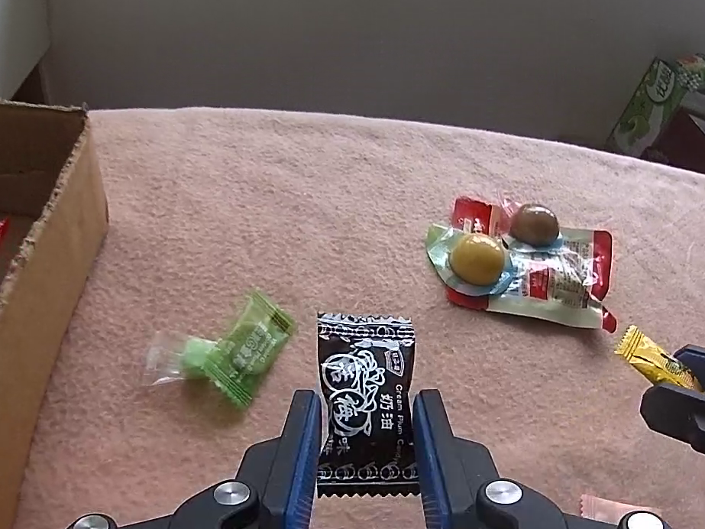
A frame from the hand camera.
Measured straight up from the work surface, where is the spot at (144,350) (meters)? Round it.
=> ~0.00 metres
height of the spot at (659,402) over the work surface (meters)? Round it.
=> ~0.07 metres
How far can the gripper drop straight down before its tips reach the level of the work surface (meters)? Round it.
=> ~0.05 metres
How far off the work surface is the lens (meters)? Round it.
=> ~0.17 metres
